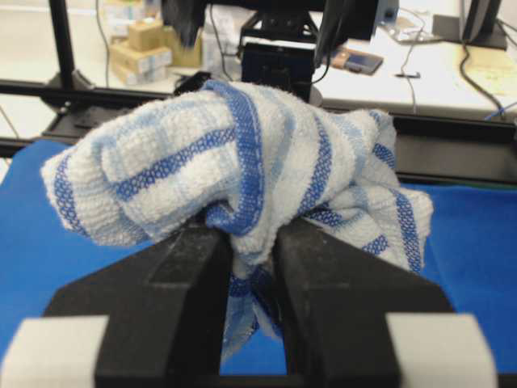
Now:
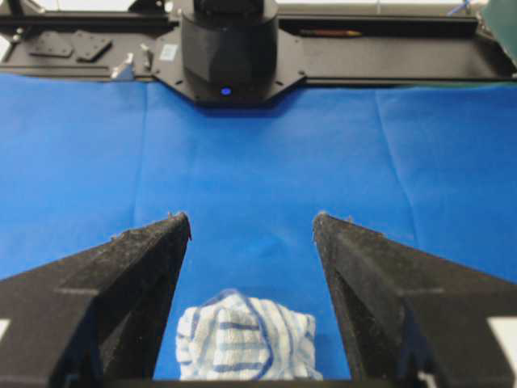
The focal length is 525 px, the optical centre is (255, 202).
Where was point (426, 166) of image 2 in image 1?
[469, 265]
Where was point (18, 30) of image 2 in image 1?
[67, 103]
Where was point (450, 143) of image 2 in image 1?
[493, 244]
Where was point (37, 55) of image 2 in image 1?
[82, 127]
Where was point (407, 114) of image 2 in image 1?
[448, 211]
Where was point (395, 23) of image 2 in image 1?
[433, 123]
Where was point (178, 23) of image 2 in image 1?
hidden
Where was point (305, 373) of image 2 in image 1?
out of view
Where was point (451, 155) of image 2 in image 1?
[495, 257]
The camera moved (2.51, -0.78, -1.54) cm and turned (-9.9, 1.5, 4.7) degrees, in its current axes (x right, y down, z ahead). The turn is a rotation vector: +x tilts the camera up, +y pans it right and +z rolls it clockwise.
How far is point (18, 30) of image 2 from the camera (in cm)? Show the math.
Match in image 1: (67, 103)
Lens distortion: small
With the camera's turn undone = (67, 103) rotated by (9.9, -1.5, -4.7) degrees = (30, 21)
Disparity in x = 30 − 18 = 12 px
Pixels from centre = 30 − 255 = -225 px
Depth = (focal length × move right − pixels from centre × move ahead) ÷ disparity = (525 × 2.51 − (-225) × (-1.54)) ÷ 12 = (1317.75 − 346.5) ÷ 12 = 971.25 ÷ 12 = 80.9 cm
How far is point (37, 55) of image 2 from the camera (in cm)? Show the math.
Match in image 1: (82, 127)
Lens distortion: small
With the camera's turn undone = (82, 127) rotated by (9.9, -1.5, -4.7) degrees = (50, 46)
Disparity in x = 50 − 37 = 13 px
Pixels from centre = 50 − 255 = -205 px
Depth = (focal length × move right − pixels from centre × move ahead) ÷ disparity = (525 × 2.51 − (-205) × (-1.54)) ÷ 13 = (1317.75 − 315.7) ÷ 13 = 1002.05 ÷ 13 = 77.1 cm
